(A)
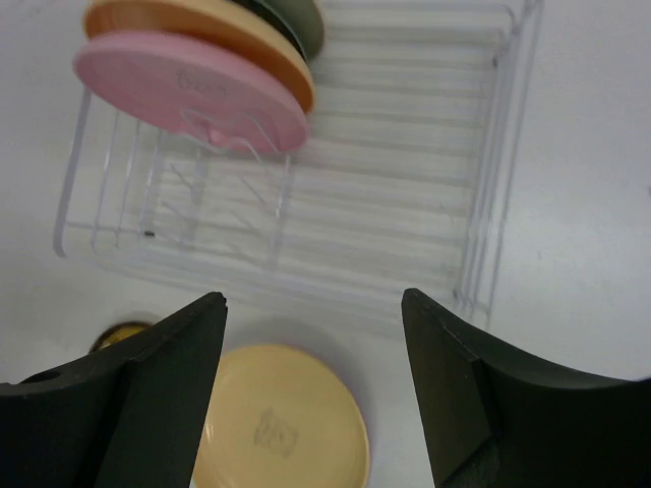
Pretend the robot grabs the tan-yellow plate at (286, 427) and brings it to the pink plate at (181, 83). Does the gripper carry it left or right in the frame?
Left.
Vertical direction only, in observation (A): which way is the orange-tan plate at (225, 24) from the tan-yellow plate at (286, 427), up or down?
Up.
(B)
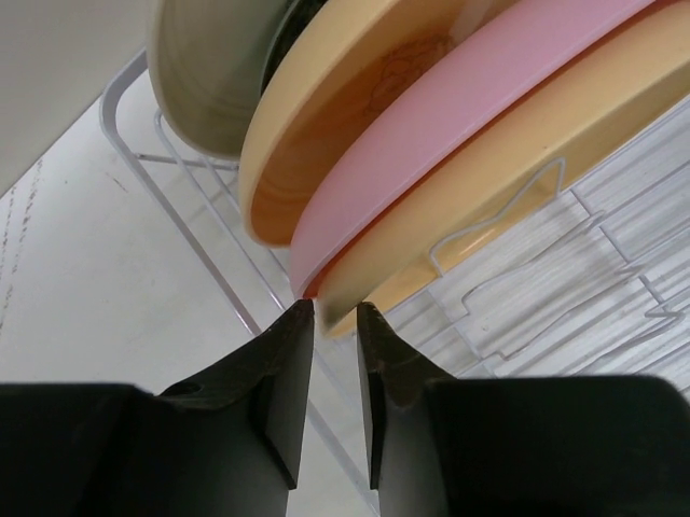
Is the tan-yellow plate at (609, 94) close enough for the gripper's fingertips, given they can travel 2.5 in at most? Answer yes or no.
No.
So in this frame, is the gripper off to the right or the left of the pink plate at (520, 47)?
Left.
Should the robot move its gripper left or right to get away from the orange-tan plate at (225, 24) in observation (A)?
Right.
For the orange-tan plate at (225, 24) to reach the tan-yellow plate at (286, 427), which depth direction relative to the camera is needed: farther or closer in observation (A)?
Farther.
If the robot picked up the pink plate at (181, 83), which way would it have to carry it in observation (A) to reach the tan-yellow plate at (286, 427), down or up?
Down.
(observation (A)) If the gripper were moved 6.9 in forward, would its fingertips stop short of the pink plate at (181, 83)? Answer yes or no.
Yes.
